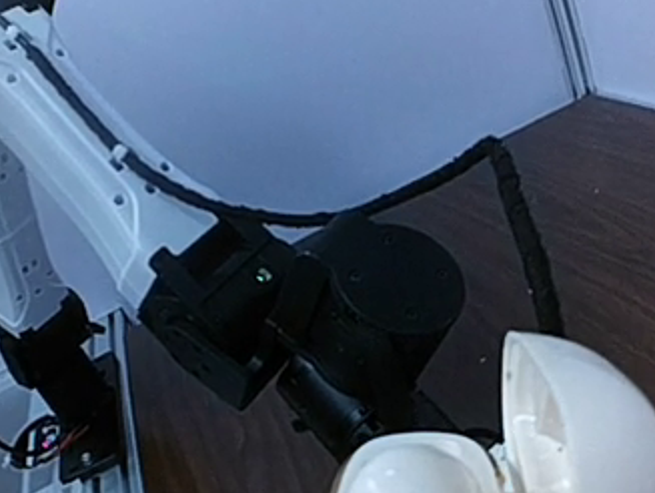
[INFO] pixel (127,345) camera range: 75.6 centimetres
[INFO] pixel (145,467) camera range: 54.8 centimetres
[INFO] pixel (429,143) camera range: 90.7 centimetres
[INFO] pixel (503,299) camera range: 56.5 centimetres
